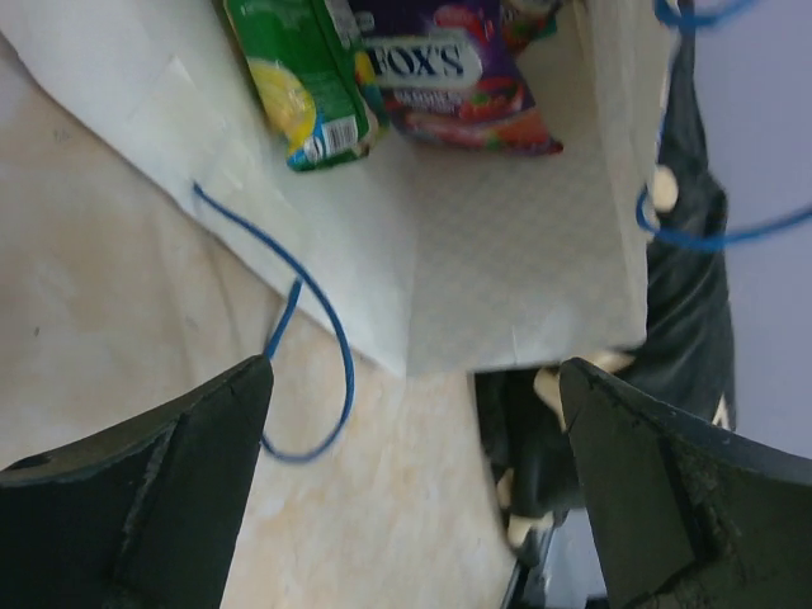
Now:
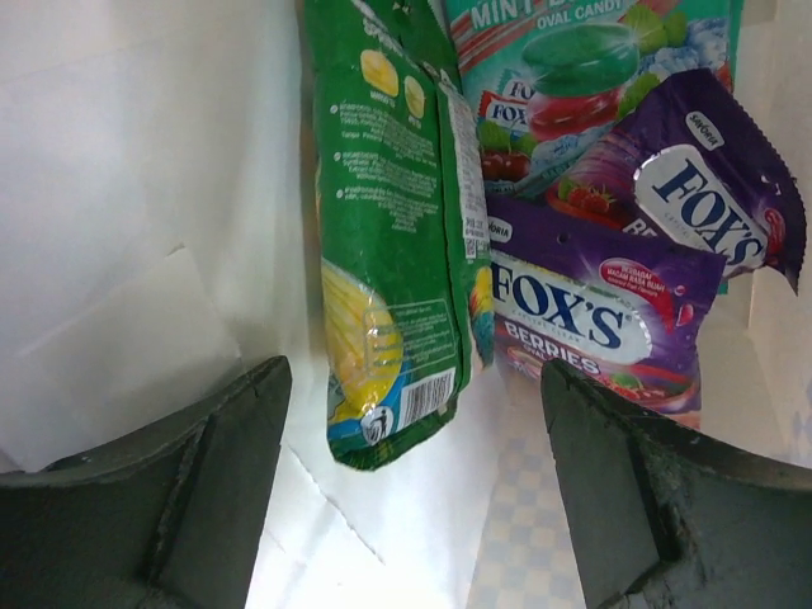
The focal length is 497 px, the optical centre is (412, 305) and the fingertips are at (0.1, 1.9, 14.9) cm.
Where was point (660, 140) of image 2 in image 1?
out of view
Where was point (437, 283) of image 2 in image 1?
[325, 61]
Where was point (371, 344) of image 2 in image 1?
[293, 101]
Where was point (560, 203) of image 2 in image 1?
out of view
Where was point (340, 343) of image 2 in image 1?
[276, 107]
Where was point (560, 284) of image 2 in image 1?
[415, 43]
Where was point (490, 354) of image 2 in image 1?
[385, 118]
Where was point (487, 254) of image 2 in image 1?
[361, 42]
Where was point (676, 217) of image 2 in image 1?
out of view
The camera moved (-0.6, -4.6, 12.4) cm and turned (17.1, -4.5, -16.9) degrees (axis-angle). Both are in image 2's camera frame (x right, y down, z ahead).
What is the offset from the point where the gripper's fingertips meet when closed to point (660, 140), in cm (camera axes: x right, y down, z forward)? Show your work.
In image 1: out of view, so can't triangulate
Depth by eye ≈ 22.8 cm
Right of the camera ≈ 11.5 cm
Down from the camera ≈ -7.7 cm
From the fingertips = (right, down, depth) − fingertips = (11.5, -7.7, 22.8) − (0.1, 1.9, 14.9) = (11.4, -9.6, 7.9) cm
Between the fingers? no
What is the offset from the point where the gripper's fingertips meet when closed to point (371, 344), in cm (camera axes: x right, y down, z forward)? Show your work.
In image 1: (293, 101)
Lens distortion: small
With the camera's turn undone = (293, 101) rotated by (-17.1, 4.5, 16.9) degrees = (379, 242)
Shift in y = 242 − 344 = -102 px
Pixels from centre = 242 − 305 = -63 px
Depth = (focal length × move down − pixels from centre × move ahead) ÷ shift = (497 × (-4.6) − (-63) × 12.4) ÷ (-102) = (-2286.2 − (-781.2)) ÷ (-102) = -1505 ÷ (-102) = 14.8 cm
Right of the camera = (x − centre x) × depth ÷ focal length = (371 − 412) × 14.8 ÷ 497 = -1.2 cm
Down from the camera = (y − centre y) × depth ÷ focal length = (344 − 305) × 14.8 ÷ 497 = 1.2 cm
From the fingertips = (right, down, depth) − fingertips = (-1.2, 1.2, 14.8) − (0.1, 1.9, 14.9) = (-1.3, -0.7, -0.1) cm
Between the fingers? yes
